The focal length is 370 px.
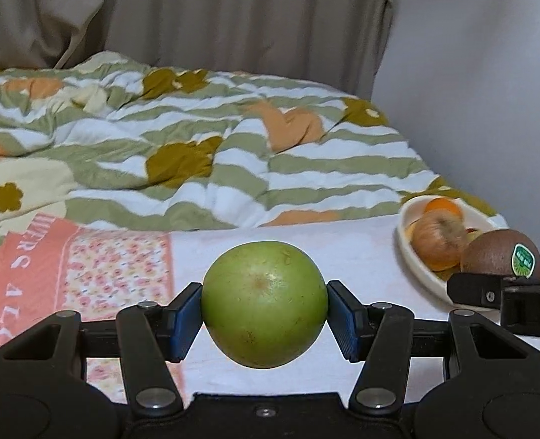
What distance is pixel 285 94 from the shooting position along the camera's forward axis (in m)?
1.209

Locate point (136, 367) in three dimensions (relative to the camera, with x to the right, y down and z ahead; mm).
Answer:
(-29, 32, 73)

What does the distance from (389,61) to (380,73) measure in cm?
7.8

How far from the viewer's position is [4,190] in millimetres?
588

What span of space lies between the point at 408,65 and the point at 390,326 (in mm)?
1380

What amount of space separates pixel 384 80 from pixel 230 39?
634 mm

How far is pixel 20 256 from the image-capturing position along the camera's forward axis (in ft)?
1.038

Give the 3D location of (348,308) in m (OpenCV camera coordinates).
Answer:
(0.026, 0.030, 0.120)

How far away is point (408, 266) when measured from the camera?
16.84 inches

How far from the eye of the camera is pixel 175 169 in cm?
76.4

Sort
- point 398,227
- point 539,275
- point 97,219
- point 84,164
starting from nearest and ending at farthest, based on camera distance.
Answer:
point 539,275 → point 398,227 → point 97,219 → point 84,164

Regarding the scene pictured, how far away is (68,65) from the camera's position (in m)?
1.127

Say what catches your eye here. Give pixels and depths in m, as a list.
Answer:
- bowl (422, 265): 0.382 m
- green round fruit (265, 304): 0.123 m
- kiwi (499, 255): 0.182 m

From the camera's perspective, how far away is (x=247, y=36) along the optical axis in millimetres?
1328

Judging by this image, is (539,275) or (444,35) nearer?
(539,275)

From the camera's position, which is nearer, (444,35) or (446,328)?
(446,328)

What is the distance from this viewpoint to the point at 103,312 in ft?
1.003

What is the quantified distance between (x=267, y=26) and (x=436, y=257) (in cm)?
124.9
